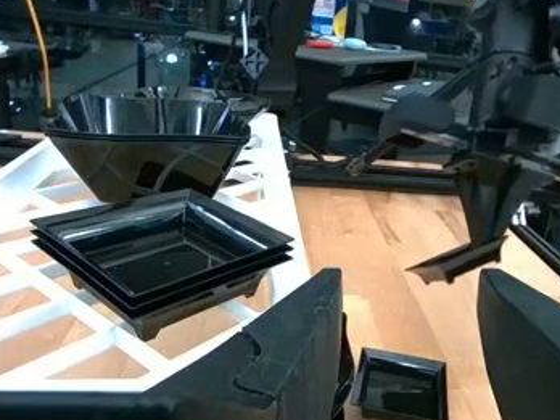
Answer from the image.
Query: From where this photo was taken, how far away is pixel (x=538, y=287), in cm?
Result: The camera is 51.1cm from pixel (x=538, y=287).
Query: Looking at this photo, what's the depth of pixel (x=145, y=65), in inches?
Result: Approximately 146.7in.
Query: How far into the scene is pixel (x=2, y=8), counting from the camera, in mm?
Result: Pixel (x=2, y=8) sits about 3501mm away.
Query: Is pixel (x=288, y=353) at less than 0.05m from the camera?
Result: no
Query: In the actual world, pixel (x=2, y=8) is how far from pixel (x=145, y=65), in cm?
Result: Roughly 87.0cm in a straight line.
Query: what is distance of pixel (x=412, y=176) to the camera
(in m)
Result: Maybe 0.802m.
